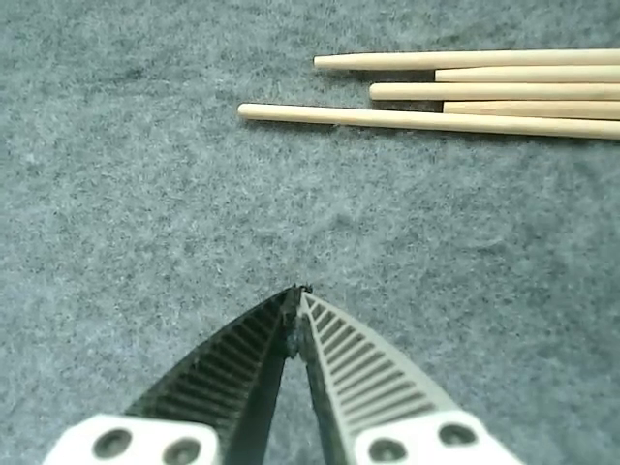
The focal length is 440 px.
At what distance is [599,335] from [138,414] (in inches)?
5.10

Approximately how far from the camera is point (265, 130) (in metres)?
0.165

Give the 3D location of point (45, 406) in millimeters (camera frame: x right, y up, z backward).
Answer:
(-103, -67, -171)

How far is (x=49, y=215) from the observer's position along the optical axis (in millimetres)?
182

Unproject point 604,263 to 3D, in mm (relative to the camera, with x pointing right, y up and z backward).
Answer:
(90, -9, -134)

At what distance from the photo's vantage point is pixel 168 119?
0.175 m

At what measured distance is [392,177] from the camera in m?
0.152

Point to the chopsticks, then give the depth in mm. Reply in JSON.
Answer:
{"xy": [436, 92], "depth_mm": 149}

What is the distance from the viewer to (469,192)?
5.74 inches

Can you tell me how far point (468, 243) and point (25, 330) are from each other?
174 mm

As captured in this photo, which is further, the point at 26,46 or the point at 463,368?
the point at 26,46

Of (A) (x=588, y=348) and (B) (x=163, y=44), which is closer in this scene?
(A) (x=588, y=348)

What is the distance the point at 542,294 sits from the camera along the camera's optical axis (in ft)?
0.449

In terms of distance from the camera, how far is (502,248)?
14.1 cm

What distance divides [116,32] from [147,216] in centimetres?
8.2

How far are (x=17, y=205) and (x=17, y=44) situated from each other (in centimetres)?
7.6

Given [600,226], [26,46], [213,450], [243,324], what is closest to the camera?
[213,450]

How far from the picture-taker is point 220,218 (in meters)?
0.164
